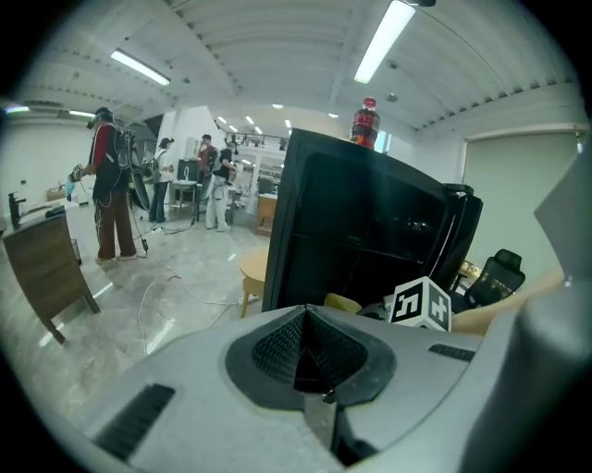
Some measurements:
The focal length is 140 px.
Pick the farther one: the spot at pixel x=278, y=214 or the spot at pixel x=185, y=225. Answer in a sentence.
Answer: I think the spot at pixel x=185, y=225.
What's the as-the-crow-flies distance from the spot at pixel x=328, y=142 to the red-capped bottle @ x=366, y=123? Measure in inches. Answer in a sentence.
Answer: That's roughly 5.0 inches.
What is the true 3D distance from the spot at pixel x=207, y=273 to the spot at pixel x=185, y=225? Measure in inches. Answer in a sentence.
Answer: It's about 64.2 inches.
